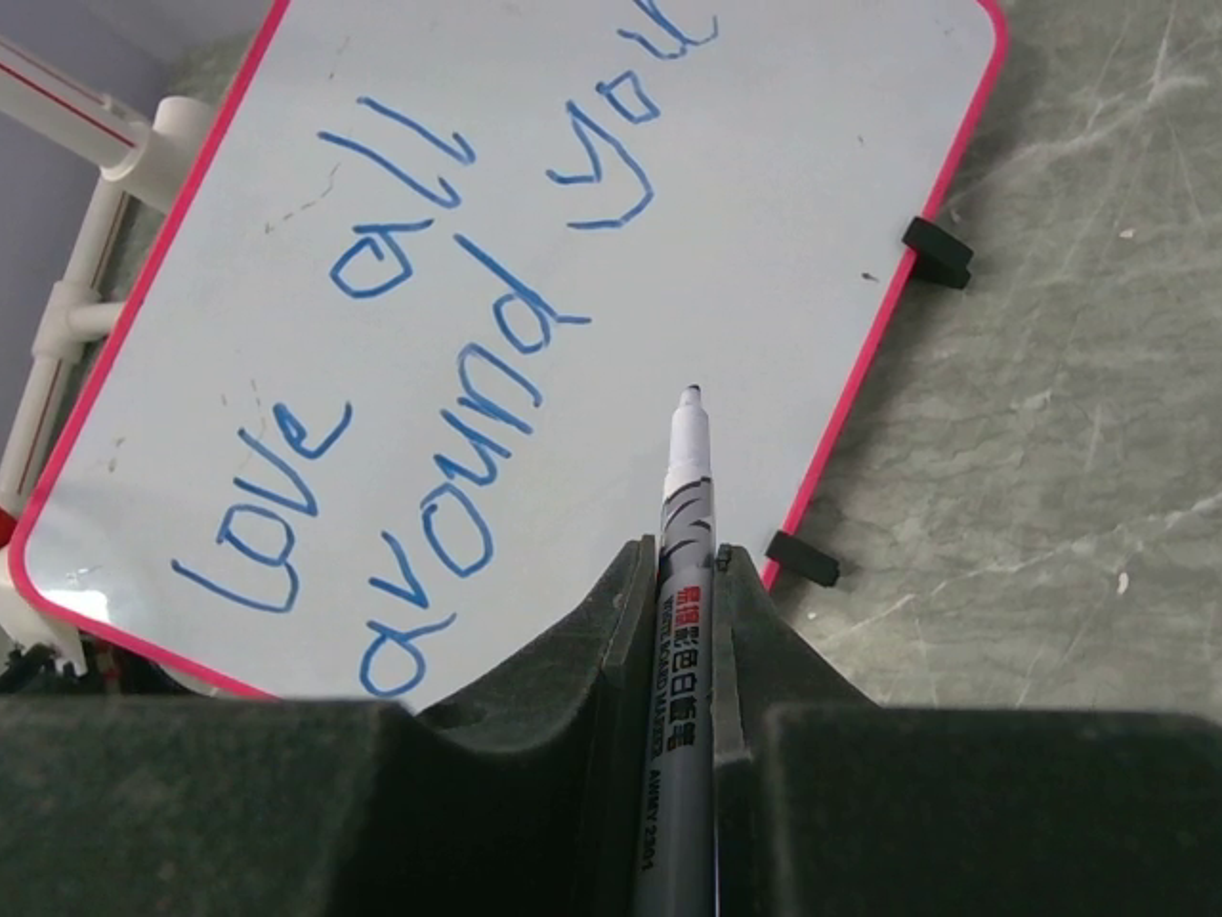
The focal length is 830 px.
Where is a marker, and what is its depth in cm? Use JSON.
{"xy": [674, 874], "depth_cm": 8.5}
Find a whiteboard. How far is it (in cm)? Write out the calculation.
Location: (547, 211)
Endpoints: (197, 166), (827, 446)
Apparent size = √((827 − 197)² + (446 − 166)²) = 689 px
Real size ≈ 29.7 cm
Distance = focal length × real size ÷ apparent size = 830 × 29.7 ÷ 689 = 35.8 cm
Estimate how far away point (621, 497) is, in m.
0.357
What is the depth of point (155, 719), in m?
0.034
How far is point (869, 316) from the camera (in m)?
0.368
